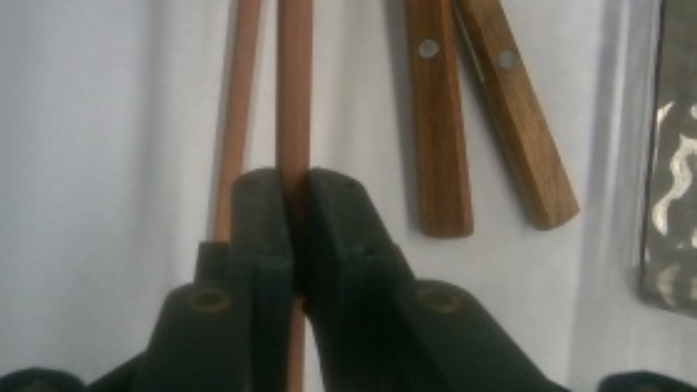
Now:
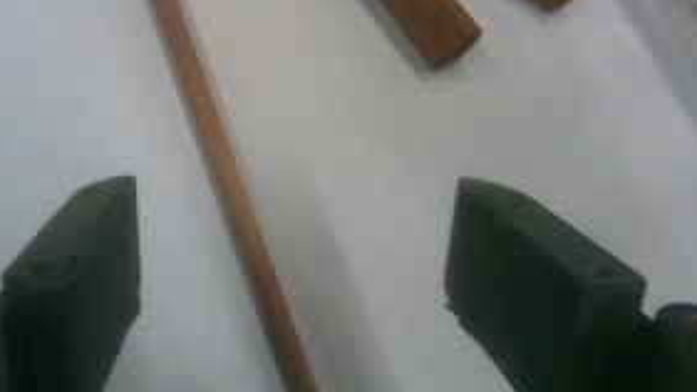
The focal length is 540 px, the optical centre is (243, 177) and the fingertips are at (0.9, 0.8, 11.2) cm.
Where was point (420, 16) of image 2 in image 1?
[437, 191]
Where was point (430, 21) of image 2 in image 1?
[442, 200]
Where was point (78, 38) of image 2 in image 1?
[149, 57]
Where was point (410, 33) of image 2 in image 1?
[422, 198]
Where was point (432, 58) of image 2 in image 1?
[426, 226]
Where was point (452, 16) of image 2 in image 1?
[460, 211]
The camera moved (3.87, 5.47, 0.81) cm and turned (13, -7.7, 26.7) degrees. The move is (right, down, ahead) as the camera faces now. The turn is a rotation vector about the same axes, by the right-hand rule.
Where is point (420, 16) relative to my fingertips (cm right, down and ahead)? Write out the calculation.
In image 1: (437, 191)
Lens distortion: small
With the camera's turn undone = (437, 191) rotated by (-13, 7.7, -26.7) degrees = (538, 202)
Disparity in y = 202 - 16 = 186 px
Pixels from centre = 202 - 177 = 25 px
Depth = (focal length * move down - pixels from centre * move ahead) / disparity = (540 * 5.47 - 25 * 0.81) / 186 = (2953.8 - 20.25) / 186 = 2933.55 / 186 = 15.8 cm
Right of the camera = (x - centre x) * depth / focal length = (420 - 243) * 15.8 / 540 = 5.2 cm
Down from the camera = (y - centre y) * depth / focal length = (16 - 177) * 15.8 / 540 = -4.7 cm
From the fingertips = (right, down, depth) - fingertips = (5.2, -4.7, 15.8) - (0.9, 0.8, 11.2) = (4.3, -5.5, 4.6) cm
Would closing now pinch that exact spot? no
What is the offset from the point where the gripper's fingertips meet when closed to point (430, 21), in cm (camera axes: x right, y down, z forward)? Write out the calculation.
In image 1: (442, 200)
Lens distortion: small
With the camera's turn undone = (442, 200) rotated by (-13, 7.7, -26.7) degrees = (548, 208)
Disparity in y = 208 - 21 = 187 px
Pixels from centre = 208 - 177 = 31 px
Depth = (focal length * move down - pixels from centre * move ahead) / disparity = (540 * 5.47 - 31 * 0.81) / 187 = (2953.8 - 25.11) / 187 = 2928.69 / 187 = 15.7 cm
Right of the camera = (x - centre x) * depth / focal length = (430 - 243) * 15.7 / 540 = 5.4 cm
Down from the camera = (y - centre y) * depth / focal length = (21 - 177) * 15.7 / 540 = -4.5 cm
From the fingertips = (right, down, depth) - fingertips = (5.4, -4.5, 15.7) - (0.9, 0.8, 11.2) = (4.5, -5.3, 4.5) cm
Would closing now pinch that exact spot? no
